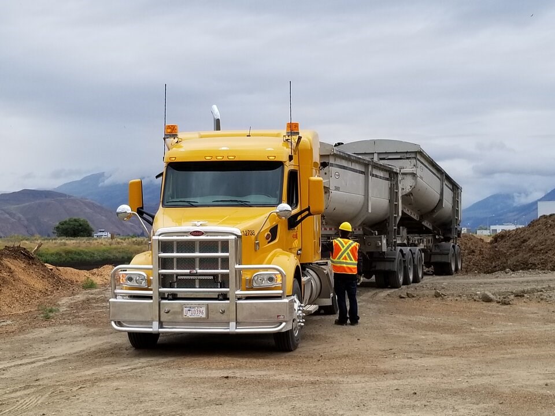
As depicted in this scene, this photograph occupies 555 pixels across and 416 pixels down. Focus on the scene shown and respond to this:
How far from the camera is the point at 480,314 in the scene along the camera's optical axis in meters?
14.7

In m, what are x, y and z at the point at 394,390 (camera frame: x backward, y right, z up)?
(-7.79, 1.19, -1.86)

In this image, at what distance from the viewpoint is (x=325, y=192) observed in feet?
51.7

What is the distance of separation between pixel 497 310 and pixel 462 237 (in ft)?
76.6

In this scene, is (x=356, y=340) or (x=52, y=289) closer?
(x=356, y=340)

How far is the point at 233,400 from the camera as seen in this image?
7.49 meters

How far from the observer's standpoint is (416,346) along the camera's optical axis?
10.9 m

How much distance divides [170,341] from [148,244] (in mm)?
1788

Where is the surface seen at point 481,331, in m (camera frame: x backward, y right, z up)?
(-12.34, 3.29, -1.99)

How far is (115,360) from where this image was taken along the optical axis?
1011 centimetres

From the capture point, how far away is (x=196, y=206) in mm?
10953

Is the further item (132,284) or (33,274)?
(33,274)

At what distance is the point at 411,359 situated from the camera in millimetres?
9742

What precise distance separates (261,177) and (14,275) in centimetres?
1113

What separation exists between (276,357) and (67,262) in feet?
138

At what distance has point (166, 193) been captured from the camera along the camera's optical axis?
11289 mm

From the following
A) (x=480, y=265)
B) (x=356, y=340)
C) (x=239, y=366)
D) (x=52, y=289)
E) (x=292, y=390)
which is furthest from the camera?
(x=480, y=265)

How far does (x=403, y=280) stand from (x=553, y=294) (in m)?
6.06

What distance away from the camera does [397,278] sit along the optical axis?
2145 cm

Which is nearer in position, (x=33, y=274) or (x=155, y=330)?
(x=155, y=330)

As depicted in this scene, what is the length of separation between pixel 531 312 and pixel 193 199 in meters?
7.47

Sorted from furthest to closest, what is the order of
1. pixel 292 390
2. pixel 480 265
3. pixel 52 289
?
pixel 480 265, pixel 52 289, pixel 292 390

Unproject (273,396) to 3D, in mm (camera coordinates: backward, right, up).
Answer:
(-7672, -38, -1887)
